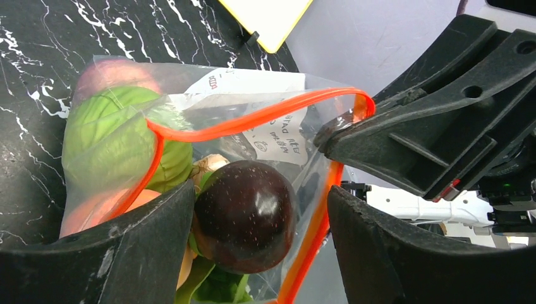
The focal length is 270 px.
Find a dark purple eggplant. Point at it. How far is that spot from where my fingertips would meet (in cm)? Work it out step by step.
Where the fingertips would meet: at (259, 189), depth ≈ 14.9 cm
Dark purple eggplant: at (246, 216), depth ≈ 13.2 cm
Forward = object depth − fingertip depth = 13.2 − 14.9 = -1.7 cm
Right of the fingertips ≈ -0.6 cm
Down from the fingertips ≈ 1.1 cm
Straight-line distance = √(forward² + right² + down²) = √((-1.7)² + (-0.6)² + 1.1²) = 2.1 cm
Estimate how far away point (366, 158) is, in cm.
14.9
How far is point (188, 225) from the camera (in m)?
0.138
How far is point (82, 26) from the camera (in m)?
0.335
